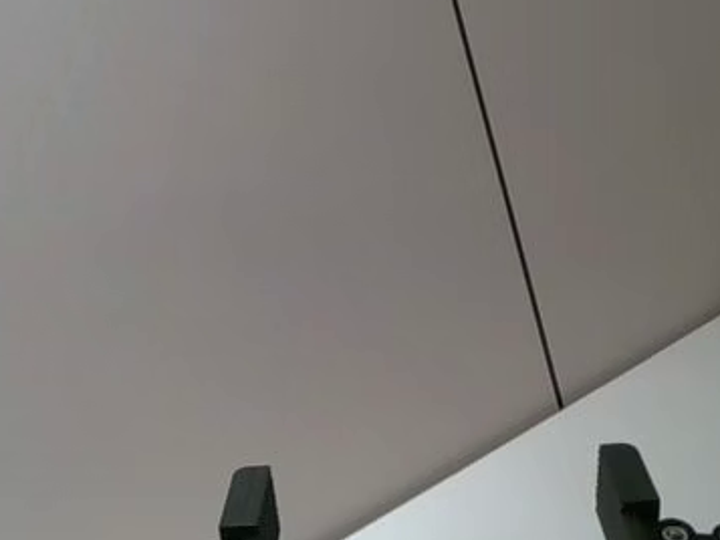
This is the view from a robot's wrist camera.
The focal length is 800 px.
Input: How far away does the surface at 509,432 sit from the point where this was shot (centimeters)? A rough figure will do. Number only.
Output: 59
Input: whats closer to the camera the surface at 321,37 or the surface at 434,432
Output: surface at 321,37
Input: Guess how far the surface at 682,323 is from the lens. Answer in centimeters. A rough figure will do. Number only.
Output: 65
